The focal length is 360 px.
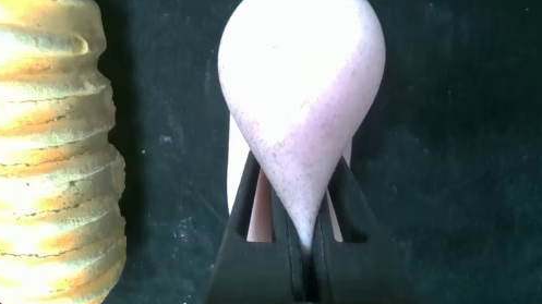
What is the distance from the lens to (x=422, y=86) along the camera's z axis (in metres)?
0.129

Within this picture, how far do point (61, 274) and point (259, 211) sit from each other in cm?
9.3

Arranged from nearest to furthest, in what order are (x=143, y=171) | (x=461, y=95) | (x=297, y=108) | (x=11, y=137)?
(x=297, y=108) < (x=11, y=137) < (x=461, y=95) < (x=143, y=171)

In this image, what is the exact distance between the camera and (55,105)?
0.110 meters

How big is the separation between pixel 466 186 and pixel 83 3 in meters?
0.154

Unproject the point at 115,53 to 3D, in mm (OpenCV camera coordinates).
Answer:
(-58, -37, 130)

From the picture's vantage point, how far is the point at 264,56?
8.2 cm

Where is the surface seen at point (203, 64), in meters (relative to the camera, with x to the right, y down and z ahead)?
(-0.025, -0.032, 0.130)

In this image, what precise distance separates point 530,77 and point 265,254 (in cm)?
11.6

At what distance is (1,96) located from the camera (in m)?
0.101

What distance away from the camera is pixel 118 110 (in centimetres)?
13.9

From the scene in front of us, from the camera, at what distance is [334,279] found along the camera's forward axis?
69mm

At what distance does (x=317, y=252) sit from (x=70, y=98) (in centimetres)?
9.2

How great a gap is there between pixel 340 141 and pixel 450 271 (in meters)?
0.111

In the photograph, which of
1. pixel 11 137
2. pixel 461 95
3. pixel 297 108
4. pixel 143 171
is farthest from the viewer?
pixel 143 171

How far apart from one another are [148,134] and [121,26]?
42 mm

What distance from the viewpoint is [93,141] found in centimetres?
12.4

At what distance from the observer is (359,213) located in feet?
0.273

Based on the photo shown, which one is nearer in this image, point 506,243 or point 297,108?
point 297,108

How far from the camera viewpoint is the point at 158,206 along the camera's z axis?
157 millimetres

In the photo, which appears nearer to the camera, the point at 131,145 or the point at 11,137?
the point at 11,137

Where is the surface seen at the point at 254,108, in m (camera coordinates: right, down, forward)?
(-0.004, -0.010, 0.085)

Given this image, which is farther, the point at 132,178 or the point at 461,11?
the point at 132,178
